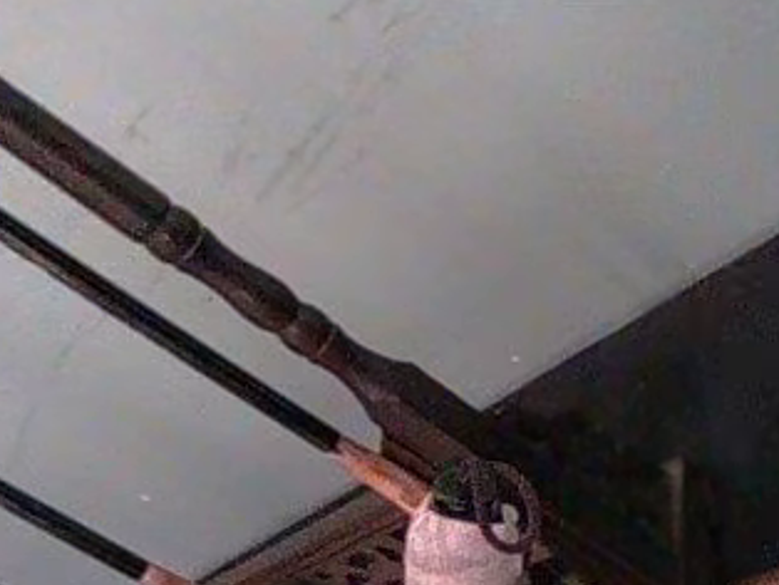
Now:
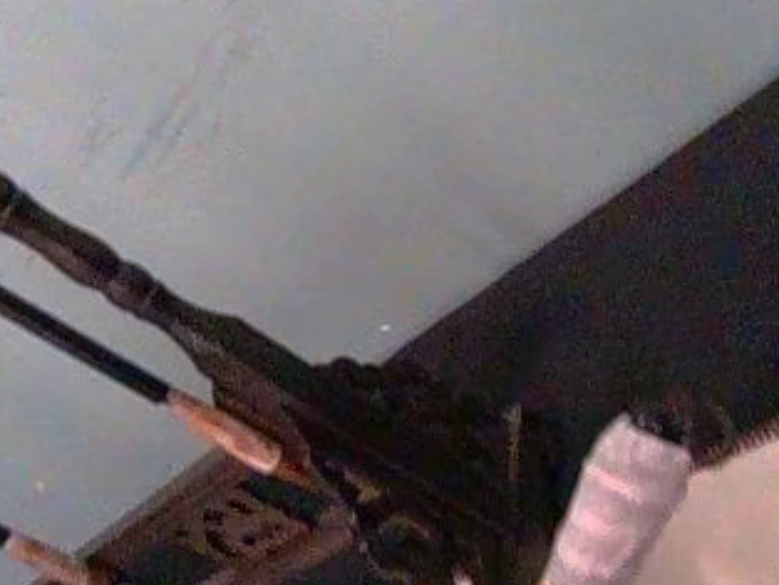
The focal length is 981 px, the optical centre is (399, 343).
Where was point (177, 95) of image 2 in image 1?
[323, 118]
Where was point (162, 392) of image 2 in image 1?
[331, 440]
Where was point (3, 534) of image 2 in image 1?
[141, 566]
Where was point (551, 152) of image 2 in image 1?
[711, 188]
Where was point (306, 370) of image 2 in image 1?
[475, 418]
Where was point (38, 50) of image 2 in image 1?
[186, 70]
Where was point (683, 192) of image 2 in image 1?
out of view
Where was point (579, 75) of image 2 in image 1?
[749, 110]
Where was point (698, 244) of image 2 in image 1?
out of view
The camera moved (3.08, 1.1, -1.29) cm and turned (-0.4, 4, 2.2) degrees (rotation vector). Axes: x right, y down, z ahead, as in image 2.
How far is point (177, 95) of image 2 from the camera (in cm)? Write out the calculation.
In image 1: (323, 118)
Lens distortion: small
Corrected for the turn = (323, 118) rotated by (0.4, -4, -2.2) degrees = (245, 113)
Disparity in x = 245 - 177 = 68 px
Pixels from centre = 245 - 399 = -154 px
Depth = (focal length * move right - pixels from centre * move ahead) / disparity = (981 * 3.08 - (-154) * (-1.29)) / 68 = (3021.48 - 198.66) / 68 = 2822.82 / 68 = 41.5 cm
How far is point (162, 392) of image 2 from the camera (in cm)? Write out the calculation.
In image 1: (331, 440)
Lens distortion: small
Corrected for the turn = (331, 440) rotated by (0.4, -4, -2.2) degrees = (266, 438)
Disparity in x = 266 - 162 = 104 px
Pixels from centre = 266 - 399 = -133 px
Depth = (focal length * move right - pixels from centre * move ahead) / disparity = (981 * 3.08 - (-133) * (-1.29)) / 104 = (3021.48 - 171.57) / 104 = 2849.91 / 104 = 27.4 cm
